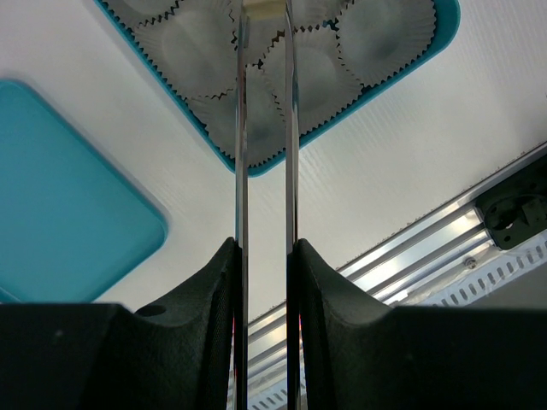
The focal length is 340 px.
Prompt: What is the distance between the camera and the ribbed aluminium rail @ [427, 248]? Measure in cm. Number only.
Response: 34.4

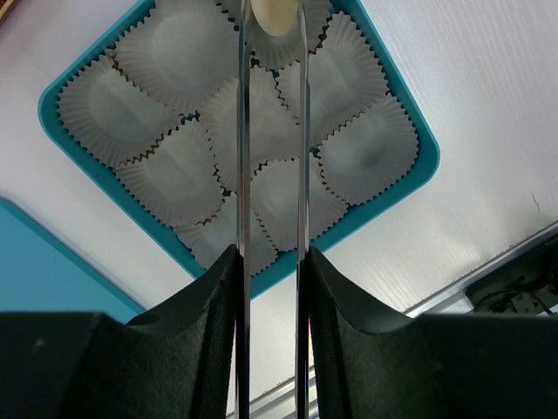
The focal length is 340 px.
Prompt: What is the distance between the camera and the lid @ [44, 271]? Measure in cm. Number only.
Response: 28.8

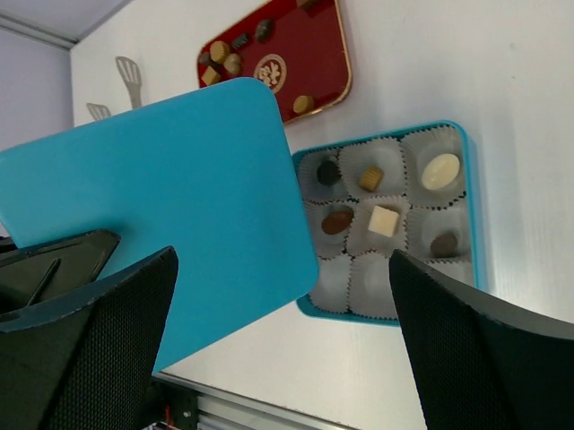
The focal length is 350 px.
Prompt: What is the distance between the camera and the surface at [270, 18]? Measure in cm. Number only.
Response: 46.3

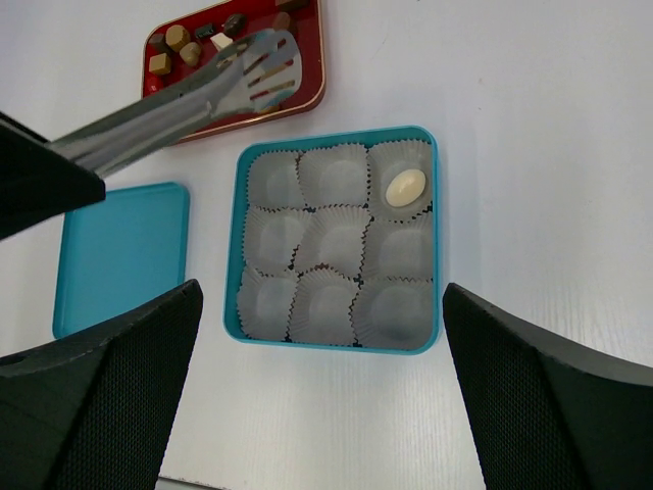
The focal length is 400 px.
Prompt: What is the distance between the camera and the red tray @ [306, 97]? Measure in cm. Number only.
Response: 42.7

